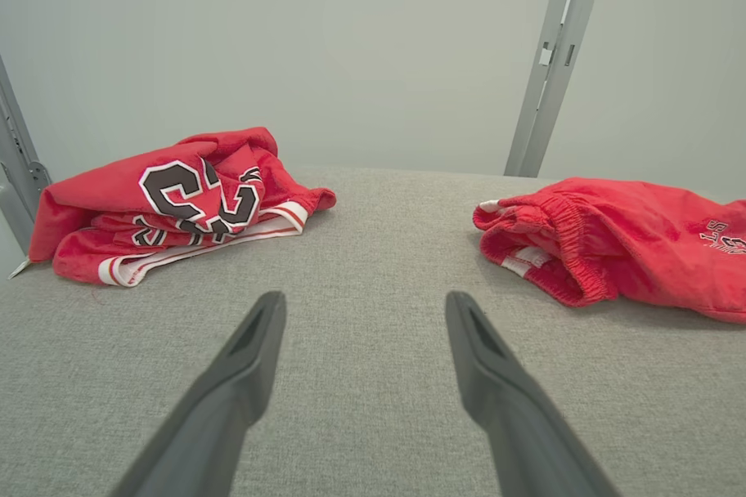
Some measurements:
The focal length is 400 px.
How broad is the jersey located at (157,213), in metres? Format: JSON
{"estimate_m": 0.085}

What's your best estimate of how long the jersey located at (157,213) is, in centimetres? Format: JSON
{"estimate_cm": 22.3}

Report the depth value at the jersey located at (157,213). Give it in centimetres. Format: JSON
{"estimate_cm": 28.8}

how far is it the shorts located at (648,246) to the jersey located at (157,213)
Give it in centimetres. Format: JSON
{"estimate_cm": 34.3}

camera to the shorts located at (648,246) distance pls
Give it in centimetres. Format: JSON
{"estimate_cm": 26.6}

